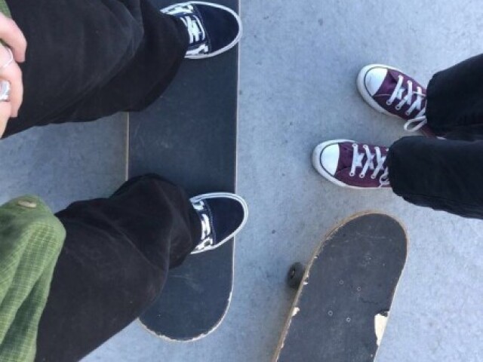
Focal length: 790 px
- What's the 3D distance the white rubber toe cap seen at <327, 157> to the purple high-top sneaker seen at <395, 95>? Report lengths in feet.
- The segment joining the white rubber toe cap seen at <327, 157> and the purple high-top sneaker seen at <395, 95> has a length of 0.6ft.
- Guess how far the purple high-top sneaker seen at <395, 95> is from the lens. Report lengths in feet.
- By my estimate, the purple high-top sneaker seen at <395, 95> is 5.4ft from the camera.
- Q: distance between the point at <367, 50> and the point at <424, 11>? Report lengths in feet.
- Taking depth into account, the point at <367, 50> and the point at <424, 11> are 0.5ft apart.
